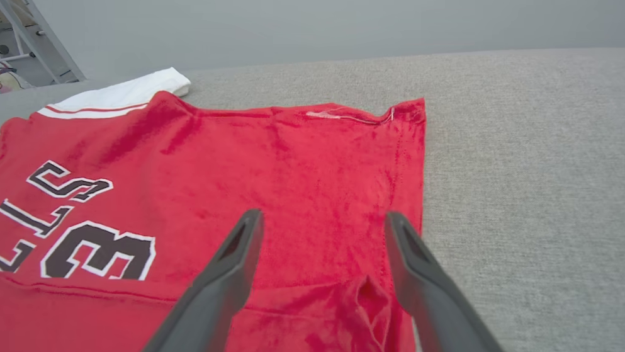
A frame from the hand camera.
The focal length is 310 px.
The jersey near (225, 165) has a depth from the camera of 22.5 cm.
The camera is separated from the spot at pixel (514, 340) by 12.8 cm.
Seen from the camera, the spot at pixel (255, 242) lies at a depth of 9.5 cm.
